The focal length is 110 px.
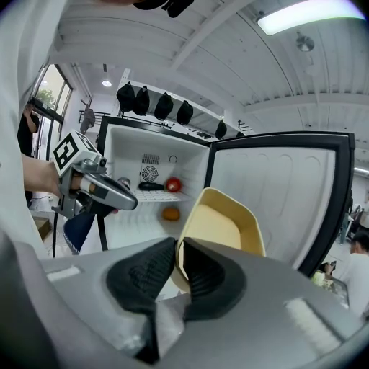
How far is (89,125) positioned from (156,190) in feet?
3.205

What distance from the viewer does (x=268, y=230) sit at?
0.207 meters

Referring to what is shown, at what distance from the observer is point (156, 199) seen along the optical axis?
16.57 inches

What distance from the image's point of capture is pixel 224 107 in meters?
2.029

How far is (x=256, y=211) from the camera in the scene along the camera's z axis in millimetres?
240

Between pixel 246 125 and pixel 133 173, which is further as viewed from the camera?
pixel 246 125

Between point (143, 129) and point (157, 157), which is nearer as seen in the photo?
point (143, 129)

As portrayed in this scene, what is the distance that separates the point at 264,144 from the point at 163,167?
18.42 inches

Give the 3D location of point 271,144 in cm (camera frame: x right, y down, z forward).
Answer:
(20.4, -9.3, 21.0)

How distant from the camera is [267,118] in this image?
246.8 cm

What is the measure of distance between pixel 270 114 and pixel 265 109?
1.778ft

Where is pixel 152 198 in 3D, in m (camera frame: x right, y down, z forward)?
(-0.127, 0.057, 0.428)

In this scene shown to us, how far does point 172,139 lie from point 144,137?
4.11 inches

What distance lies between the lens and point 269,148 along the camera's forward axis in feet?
0.706

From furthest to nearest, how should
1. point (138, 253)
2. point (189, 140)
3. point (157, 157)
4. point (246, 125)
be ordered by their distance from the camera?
point (246, 125)
point (157, 157)
point (189, 140)
point (138, 253)

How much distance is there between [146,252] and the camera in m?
0.070

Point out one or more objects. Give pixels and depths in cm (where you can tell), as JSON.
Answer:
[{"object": "orange fruit", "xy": [170, 213], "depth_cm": 60.3}, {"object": "yellow container", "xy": [225, 227]}, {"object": "red fruit", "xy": [172, 183], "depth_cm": 55.9}]

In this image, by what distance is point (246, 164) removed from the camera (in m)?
0.274
